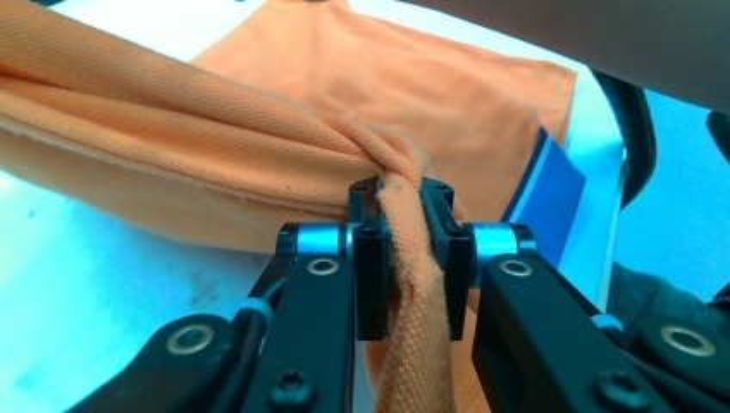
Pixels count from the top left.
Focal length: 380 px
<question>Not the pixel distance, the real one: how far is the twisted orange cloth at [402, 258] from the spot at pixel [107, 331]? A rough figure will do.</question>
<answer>About 16 cm.</answer>
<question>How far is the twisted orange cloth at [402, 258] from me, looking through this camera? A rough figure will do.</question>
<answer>About 9 cm.</answer>
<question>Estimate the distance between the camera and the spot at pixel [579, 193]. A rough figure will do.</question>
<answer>About 23 cm.</answer>
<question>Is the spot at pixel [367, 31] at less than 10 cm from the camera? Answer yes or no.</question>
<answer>No.</answer>
